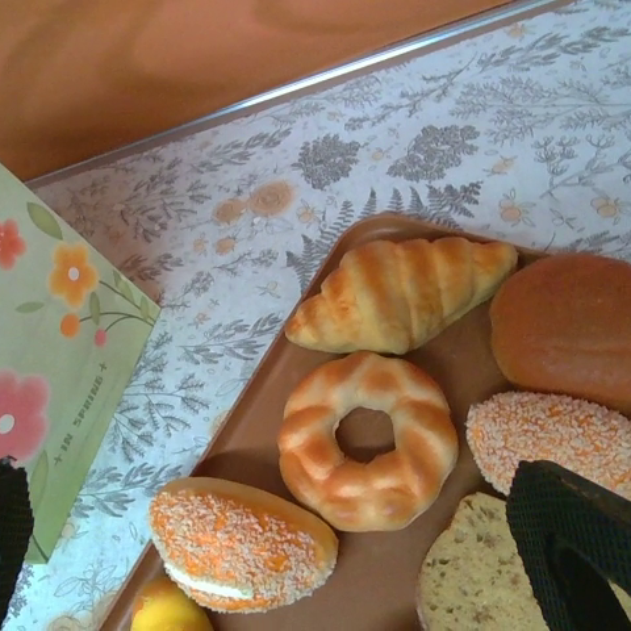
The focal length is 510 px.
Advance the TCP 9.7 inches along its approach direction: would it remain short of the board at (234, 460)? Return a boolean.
False

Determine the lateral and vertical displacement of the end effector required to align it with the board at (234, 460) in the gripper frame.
1 inch left, then 6 inches down.

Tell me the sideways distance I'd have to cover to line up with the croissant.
3 inches right.

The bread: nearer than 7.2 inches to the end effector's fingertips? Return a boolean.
False

